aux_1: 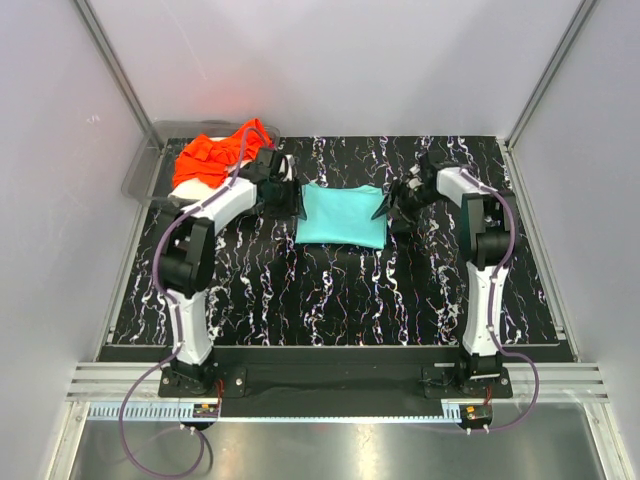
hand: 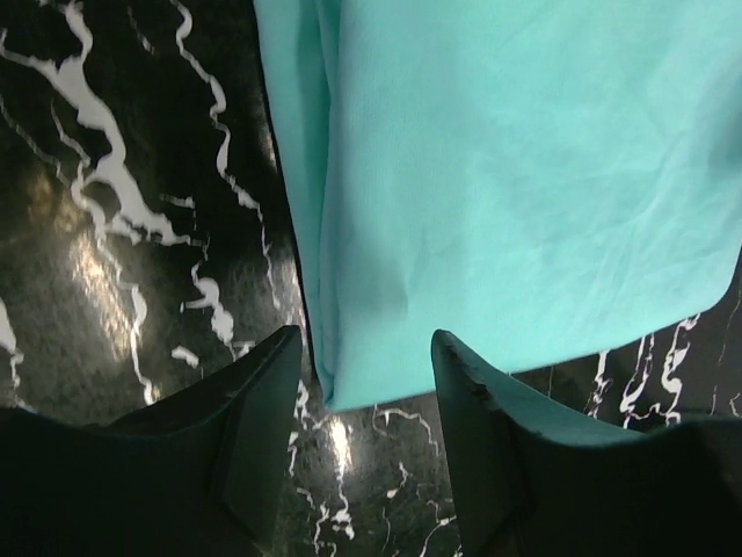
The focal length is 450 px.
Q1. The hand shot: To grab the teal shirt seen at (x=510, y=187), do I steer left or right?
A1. Right

